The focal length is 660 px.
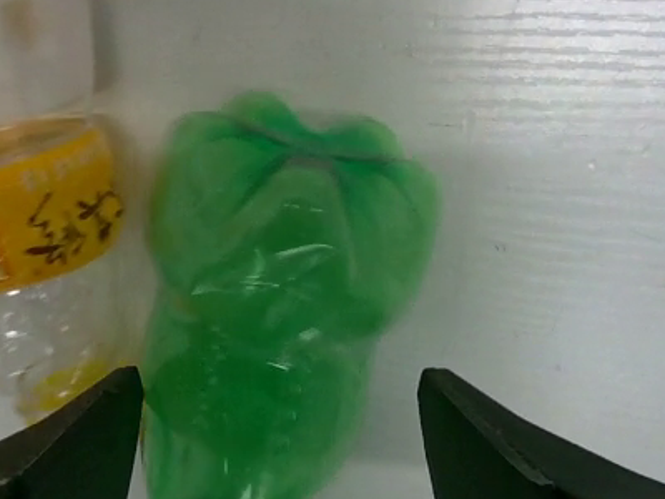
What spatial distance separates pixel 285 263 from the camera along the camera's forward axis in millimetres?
126

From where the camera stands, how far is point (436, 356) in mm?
194

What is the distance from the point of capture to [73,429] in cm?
10.2

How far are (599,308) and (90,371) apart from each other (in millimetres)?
141

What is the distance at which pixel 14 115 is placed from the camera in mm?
185

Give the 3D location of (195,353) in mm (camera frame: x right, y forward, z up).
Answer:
(-29, 135, -22)

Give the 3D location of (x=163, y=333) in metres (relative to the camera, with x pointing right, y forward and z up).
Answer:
(-0.037, 0.140, -0.018)

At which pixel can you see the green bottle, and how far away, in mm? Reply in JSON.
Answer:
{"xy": [276, 310], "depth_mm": 129}

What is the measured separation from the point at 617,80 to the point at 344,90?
6.8 centimetres

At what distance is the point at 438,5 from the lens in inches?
6.58

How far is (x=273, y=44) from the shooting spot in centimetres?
17.3

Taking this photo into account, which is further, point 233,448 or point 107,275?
point 107,275

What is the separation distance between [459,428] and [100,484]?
0.06 metres

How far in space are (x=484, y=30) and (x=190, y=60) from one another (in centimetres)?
7.6

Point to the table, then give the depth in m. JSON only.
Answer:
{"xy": [612, 128], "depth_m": 0.171}

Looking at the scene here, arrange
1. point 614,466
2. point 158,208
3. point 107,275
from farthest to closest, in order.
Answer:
1. point 107,275
2. point 158,208
3. point 614,466

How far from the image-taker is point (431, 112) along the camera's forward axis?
0.17 meters

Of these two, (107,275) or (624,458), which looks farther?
(624,458)

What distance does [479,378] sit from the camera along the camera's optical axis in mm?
194
